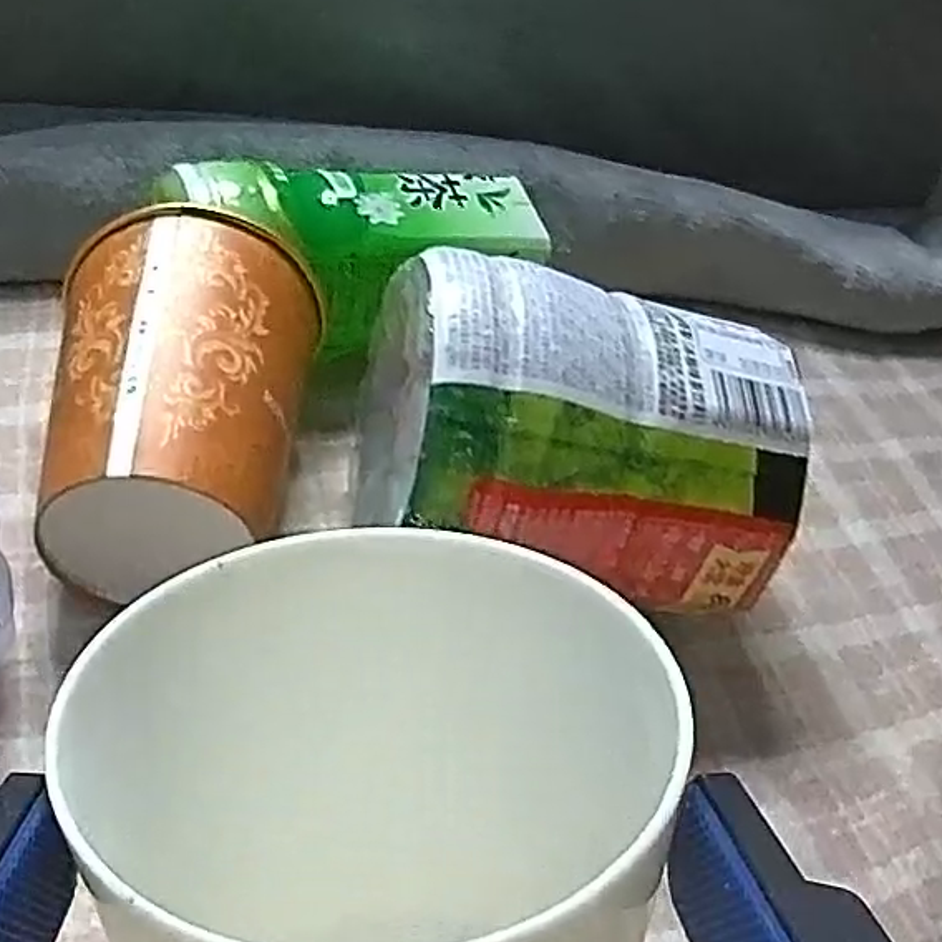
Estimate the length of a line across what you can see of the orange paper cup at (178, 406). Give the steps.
Physical size ≈ 5.7 cm
Endpoints: (54, 392), (296, 420)
Size in pixels = √((296 - 54)² + (420 - 392)²) = 244 px
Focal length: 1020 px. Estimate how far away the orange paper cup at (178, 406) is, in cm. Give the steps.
Distance from the camera = focal length × physical size / size in pixels = 1020 × 5.7 / 244 = 23.8 cm
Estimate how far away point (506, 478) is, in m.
0.210
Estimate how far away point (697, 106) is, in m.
0.396
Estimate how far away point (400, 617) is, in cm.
14.3
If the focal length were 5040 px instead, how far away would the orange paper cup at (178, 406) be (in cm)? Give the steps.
Distance from the camera = focal length × physical size / size in pixels = 5040 × 5.7 / 244 = 117.7 cm
